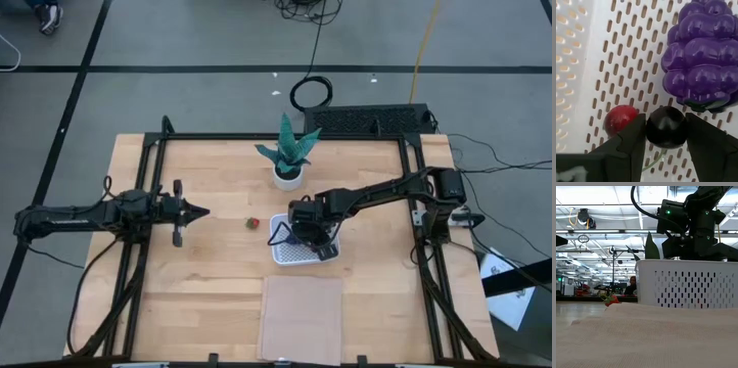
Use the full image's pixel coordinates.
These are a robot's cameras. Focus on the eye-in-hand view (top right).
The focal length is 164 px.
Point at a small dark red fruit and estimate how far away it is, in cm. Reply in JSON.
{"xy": [619, 120], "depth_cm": 10.6}
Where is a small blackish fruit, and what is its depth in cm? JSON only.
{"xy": [667, 126], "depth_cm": 9.4}
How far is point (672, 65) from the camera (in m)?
0.084
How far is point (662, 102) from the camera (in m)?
0.123
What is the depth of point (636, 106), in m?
0.124
